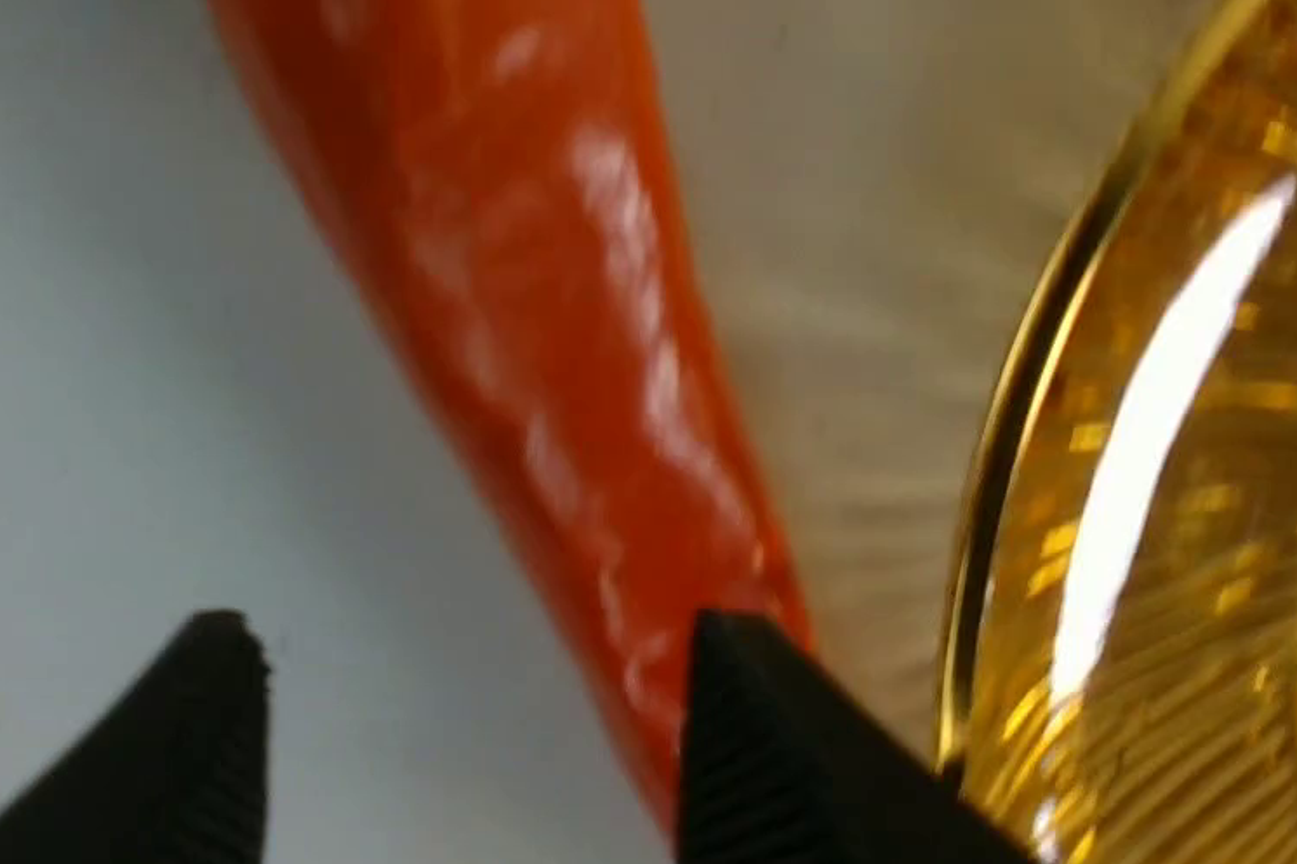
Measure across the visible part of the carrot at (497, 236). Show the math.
True size ≈ 3.2 cm
Opposite edges: (352, 276), (676, 189)
Size in pixels = √((676 - 352)² + (276 - 189)²) = 335 px
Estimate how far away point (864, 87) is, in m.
0.18
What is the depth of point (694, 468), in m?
0.16
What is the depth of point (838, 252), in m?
0.18
